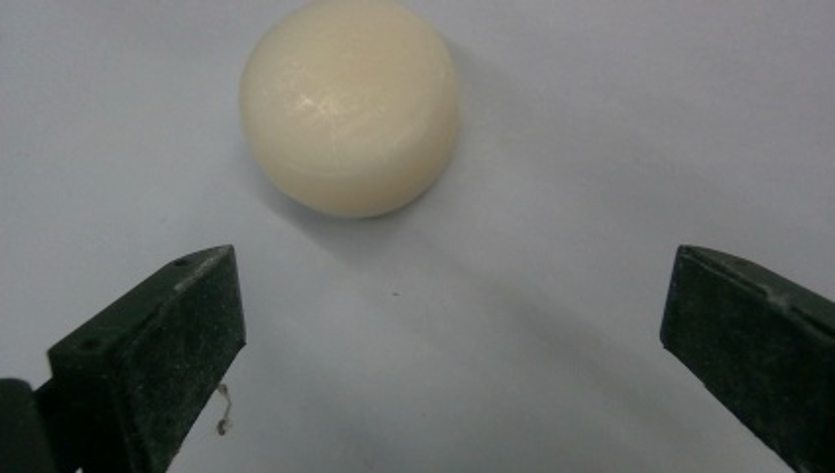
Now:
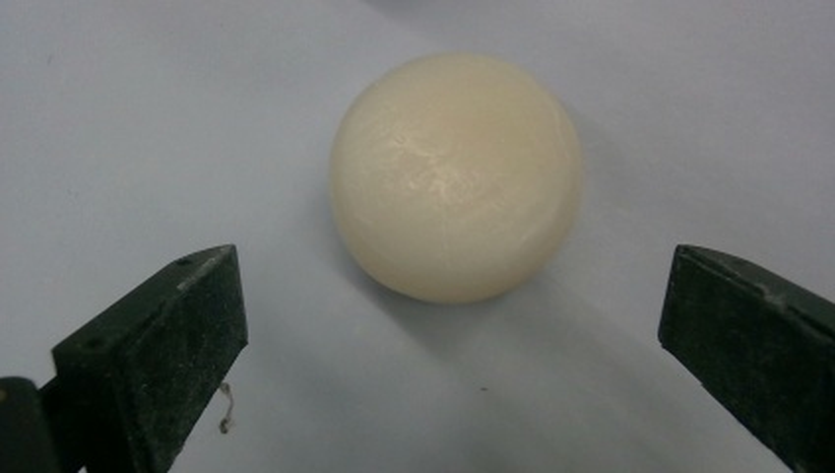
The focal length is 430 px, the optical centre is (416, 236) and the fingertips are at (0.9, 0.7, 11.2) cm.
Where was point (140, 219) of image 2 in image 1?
[86, 174]
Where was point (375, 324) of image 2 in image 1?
[297, 244]
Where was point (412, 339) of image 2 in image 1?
[330, 254]
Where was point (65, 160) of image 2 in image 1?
[14, 127]
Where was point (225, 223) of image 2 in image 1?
[163, 171]
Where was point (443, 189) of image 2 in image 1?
[332, 103]
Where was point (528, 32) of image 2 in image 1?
out of view
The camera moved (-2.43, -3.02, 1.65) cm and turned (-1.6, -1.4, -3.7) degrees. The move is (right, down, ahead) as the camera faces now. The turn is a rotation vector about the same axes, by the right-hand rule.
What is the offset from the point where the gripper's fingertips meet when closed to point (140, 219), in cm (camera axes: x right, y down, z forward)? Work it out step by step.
Match in image 1: (86, 174)
Lens distortion: small
With the camera's turn undone = (86, 174) rotated by (1.6, 1.4, 3.7) degrees = (106, 142)
Parallax in y = 142 - 219 = -77 px
Pixels from centre = 142 - 236 = -94 px
Depth = (focal length · move down - pixels from centre · move ahead) / parallax = (430 · (-3.02) - (-94) · 1.65) / (-77) = (-1298.6 - (-155.1)) / (-77) = -1143.5 / (-77) = 14.9 cm
Right of the camera = (x - centre x) · depth / focal length = (140 - 416) · 14.9 / 430 = -9.6 cm
Down from the camera = (y - centre y) · depth / focal length = (219 - 236) · 14.9 / 430 = -0.6 cm
Offset = (right, down, depth) - fingertips = (-9.6, -0.6, 14.9) - (0.9, 0.7, 11.2) = (-10.5, -1.3, 3.7) cm
Between the fingers? no
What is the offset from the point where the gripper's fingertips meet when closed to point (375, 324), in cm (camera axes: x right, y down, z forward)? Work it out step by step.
Match in image 1: (297, 244)
Lens distortion: small
With the camera's turn undone = (297, 244) rotated by (1.6, 1.4, 3.7) degrees = (308, 225)
Parallax in y = 225 - 324 = -99 px
Pixels from centre = 225 - 236 = -11 px
Depth = (focal length · move down - pixels from centre · move ahead) / parallax = (430 · (-3.02) - (-11) · 1.65) / (-99) = (-1298.6 - (-18.15)) / (-99) = -1280.45 / (-99) = 12.9 cm
Right of the camera = (x - centre x) · depth / focal length = (375 - 416) · 12.9 / 430 = -1.2 cm
Down from the camera = (y - centre y) · depth / focal length = (324 - 236) · 12.9 / 430 = 2.6 cm
Offset = (right, down, depth) - fingertips = (-1.2, 2.6, 12.9) - (0.9, 0.7, 11.2) = (-2.1, 1.9, 1.7) cm
Between the fingers? no
